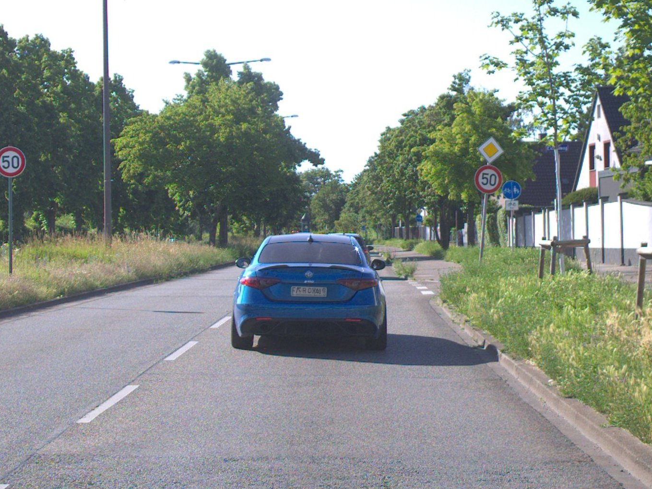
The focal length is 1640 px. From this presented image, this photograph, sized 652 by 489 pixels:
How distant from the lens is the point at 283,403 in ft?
46.7

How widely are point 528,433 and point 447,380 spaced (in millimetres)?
4186

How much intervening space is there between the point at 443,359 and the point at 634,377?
7055 millimetres

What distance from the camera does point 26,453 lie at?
10.8m

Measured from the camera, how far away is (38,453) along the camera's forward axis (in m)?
10.9

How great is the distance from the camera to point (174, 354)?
19.2m

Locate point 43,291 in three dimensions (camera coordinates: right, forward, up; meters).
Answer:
(-5.27, 30.66, -0.88)

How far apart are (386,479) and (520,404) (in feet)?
15.2

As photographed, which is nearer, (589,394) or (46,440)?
(46,440)

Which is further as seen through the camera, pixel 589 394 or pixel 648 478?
pixel 589 394

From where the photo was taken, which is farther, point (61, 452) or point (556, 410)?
point (556, 410)

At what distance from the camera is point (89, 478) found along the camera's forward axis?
32.4 ft

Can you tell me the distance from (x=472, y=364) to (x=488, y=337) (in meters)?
4.01

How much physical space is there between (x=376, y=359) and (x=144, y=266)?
82.9 feet

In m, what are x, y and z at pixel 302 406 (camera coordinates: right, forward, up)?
(-0.20, 14.02, -1.38)

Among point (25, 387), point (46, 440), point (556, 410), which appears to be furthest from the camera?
point (25, 387)

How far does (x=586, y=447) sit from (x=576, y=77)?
571 inches

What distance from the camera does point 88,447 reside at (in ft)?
36.5

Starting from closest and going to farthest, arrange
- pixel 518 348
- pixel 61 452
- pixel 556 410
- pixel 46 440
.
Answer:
pixel 61 452 → pixel 46 440 → pixel 556 410 → pixel 518 348

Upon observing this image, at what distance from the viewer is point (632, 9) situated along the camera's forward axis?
1697 centimetres

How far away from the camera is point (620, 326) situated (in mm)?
15227

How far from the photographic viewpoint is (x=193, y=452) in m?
11.0

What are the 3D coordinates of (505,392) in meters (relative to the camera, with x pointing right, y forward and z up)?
(1.69, 15.53, -1.39)
